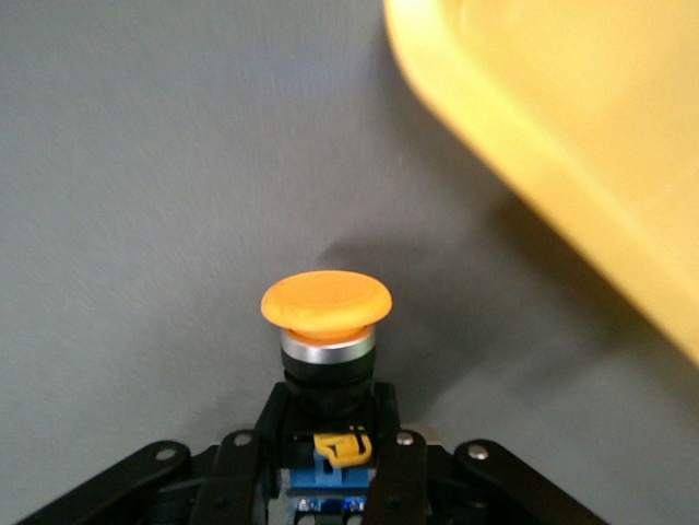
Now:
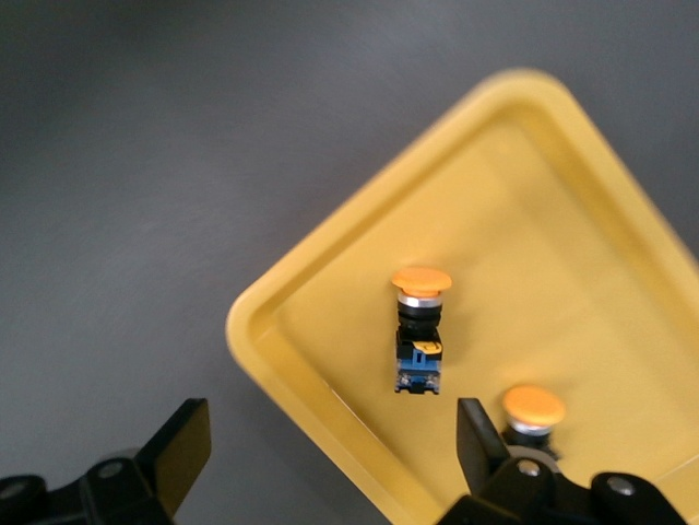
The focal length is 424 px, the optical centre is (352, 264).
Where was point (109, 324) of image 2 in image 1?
[80, 127]
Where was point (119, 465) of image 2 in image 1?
on the gripper
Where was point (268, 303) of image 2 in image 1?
out of view
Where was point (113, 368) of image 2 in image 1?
[107, 232]
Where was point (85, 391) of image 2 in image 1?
[60, 297]
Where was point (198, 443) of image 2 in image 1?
on the gripper
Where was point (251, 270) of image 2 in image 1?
out of view
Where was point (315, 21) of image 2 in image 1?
out of view
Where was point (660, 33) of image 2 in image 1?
out of view
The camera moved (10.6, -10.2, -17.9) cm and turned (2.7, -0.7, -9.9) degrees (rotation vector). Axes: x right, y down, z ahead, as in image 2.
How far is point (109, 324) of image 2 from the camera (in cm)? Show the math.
Same point in image 1: (80, 127)
Lens distortion: small
With the camera's turn undone = (80, 127) rotated by (-2.7, 0.7, 9.9) degrees = (117, 107)
Parallax in y = 107 - 324 = -217 px
Pixels from centre = 107 - 264 = -157 px
Depth = (focal length · move down - pixels from centre · move ahead) / parallax = (424 · (-10.2) - (-157) · (-17.9)) / (-217) = (-4324.8 - 2810.3) / (-217) = -7135.1 / (-217) = 32.9 cm
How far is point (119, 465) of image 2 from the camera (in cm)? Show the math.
Same point in image 1: it moves with the camera, so can't triangulate
Depth ≈ 10.8 cm
